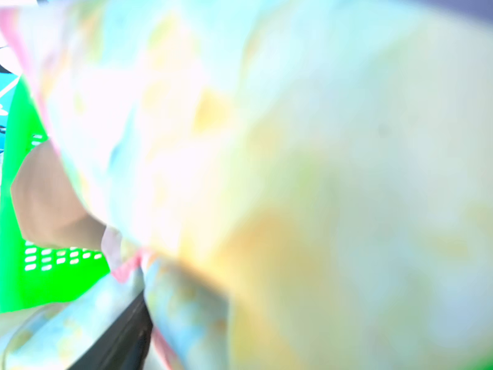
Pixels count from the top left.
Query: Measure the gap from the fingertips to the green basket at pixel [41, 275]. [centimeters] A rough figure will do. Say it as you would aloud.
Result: Twenty-one centimetres
